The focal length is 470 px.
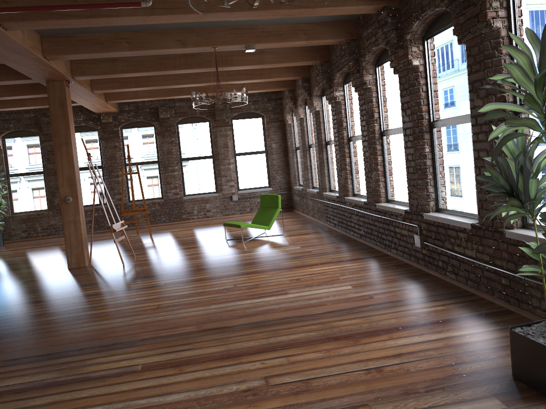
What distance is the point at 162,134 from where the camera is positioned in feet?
41.5

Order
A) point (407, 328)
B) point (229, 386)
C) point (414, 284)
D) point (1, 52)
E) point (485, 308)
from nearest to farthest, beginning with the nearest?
point (229, 386), point (407, 328), point (485, 308), point (414, 284), point (1, 52)

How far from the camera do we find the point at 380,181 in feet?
22.7

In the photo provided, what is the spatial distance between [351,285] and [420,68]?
2.59m

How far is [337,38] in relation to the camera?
686 cm

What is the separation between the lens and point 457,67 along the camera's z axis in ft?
15.9

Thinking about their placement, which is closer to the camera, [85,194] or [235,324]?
[235,324]

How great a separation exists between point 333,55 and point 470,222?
14.5 feet

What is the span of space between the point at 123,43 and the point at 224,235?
4.64 m

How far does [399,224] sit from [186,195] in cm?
788

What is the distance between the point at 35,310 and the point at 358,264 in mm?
3938

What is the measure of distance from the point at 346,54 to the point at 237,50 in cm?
210

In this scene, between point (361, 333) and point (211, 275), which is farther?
point (211, 275)

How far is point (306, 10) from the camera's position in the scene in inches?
107

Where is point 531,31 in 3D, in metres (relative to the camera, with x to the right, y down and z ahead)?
(1.42, -0.83, 2.58)

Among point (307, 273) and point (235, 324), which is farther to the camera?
point (307, 273)

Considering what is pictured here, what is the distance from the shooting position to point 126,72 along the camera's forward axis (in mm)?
7816

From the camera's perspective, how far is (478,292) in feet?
14.8

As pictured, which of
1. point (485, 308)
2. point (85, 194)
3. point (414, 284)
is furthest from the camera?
point (85, 194)

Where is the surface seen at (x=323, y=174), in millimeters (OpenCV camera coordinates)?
(1052, -162, 9865)

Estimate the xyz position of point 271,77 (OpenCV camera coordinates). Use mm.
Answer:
(-38, -2158, 9676)

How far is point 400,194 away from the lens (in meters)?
6.47

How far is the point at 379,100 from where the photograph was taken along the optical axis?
269 inches
